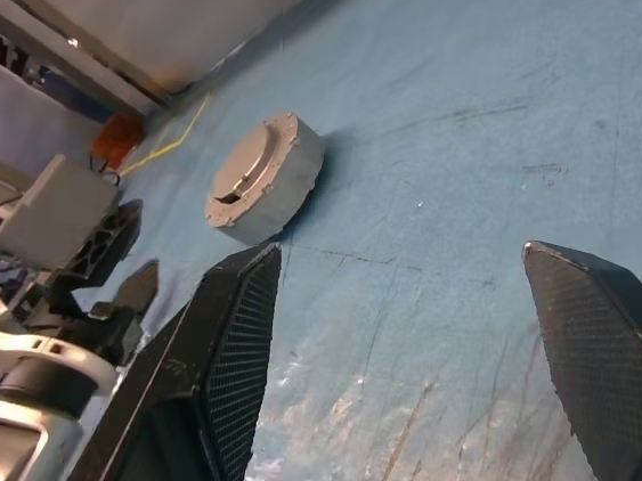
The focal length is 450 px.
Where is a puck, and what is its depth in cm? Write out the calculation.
Position in the image: (263, 176)
Edge pixels: (228, 235), (303, 122)
Size in the image = √((303 - 228)² + (235 - 122)²) = 136 px
True size ≈ 8.9 cm
Distance from the camera = focal length · true size / size in the image = 450 · 8.9 / 136 = 29.4 cm
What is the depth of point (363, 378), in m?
0.184
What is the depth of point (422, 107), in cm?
26.5
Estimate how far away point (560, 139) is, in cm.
18.0
